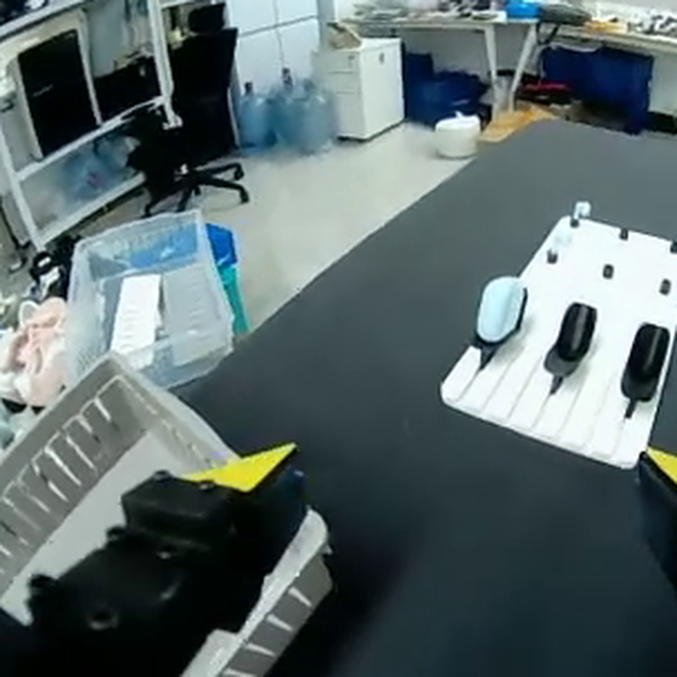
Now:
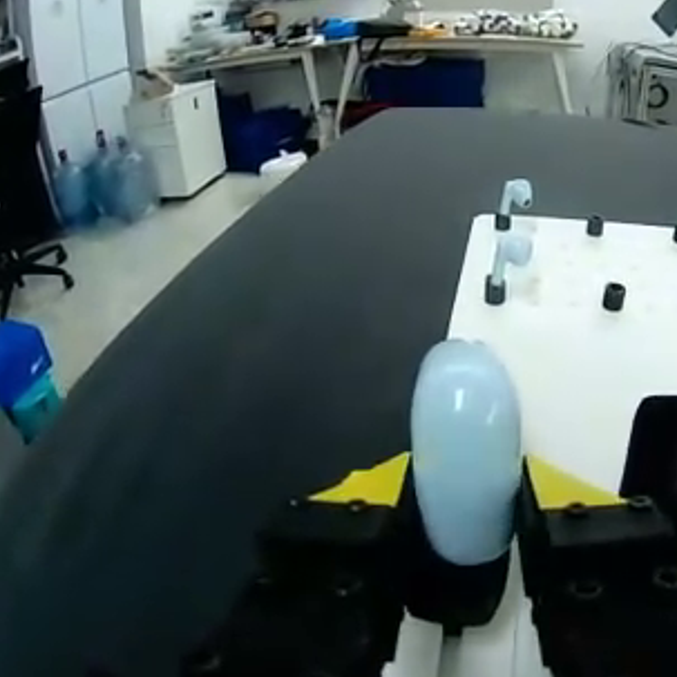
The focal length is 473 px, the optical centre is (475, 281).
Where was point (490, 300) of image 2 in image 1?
[548, 261]
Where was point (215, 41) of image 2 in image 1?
[403, 2]
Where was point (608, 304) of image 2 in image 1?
[605, 275]
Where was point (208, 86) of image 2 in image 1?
[394, 44]
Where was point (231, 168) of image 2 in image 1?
[408, 119]
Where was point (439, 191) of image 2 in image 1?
[541, 200]
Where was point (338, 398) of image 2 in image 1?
[467, 289]
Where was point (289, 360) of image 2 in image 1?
[449, 270]
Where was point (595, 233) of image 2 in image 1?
[623, 238]
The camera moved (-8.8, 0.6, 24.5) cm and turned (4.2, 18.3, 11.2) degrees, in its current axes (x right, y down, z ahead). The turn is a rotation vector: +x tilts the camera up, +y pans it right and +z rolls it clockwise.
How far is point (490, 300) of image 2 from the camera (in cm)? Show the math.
Match in image 1: (548, 261)
Lens distortion: small
With the camera's turn undone = (548, 261) rotated by (-4.2, -18.3, -11.2) degrees = (395, 297)
Parallax in x = 395 − 490 = -95 px
Pixels from centre = 395 − 475 = -80 px
Depth = (focal length × move right − pixels from centre × move ahead) / parallax = (473 × (-8.8) − (-80) × 24.5) / (-95) = (-4162.4 − (-1960)) / (-95) = -2202.4 / (-95) = 23.2 cm
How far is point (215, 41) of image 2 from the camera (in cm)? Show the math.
Match in image 1: (403, 2)
Lens distortion: too large to triangulate
Depth by eye ≈ 244.2 cm
